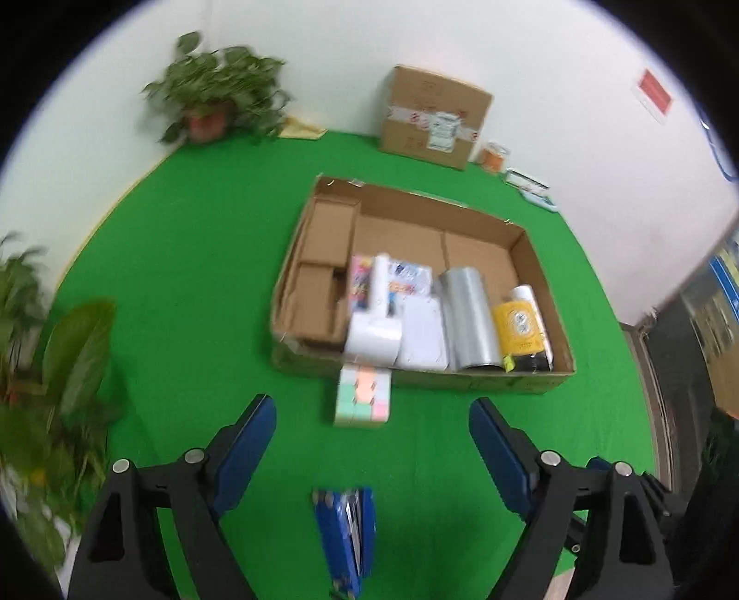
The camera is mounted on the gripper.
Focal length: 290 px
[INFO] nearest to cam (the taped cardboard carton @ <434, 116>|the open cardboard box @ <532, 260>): the open cardboard box
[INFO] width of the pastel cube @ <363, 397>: 6cm
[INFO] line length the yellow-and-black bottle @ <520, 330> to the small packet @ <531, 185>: 76cm
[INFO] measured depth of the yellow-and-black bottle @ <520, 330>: 35cm
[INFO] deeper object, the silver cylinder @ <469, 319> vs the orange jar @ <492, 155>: the orange jar
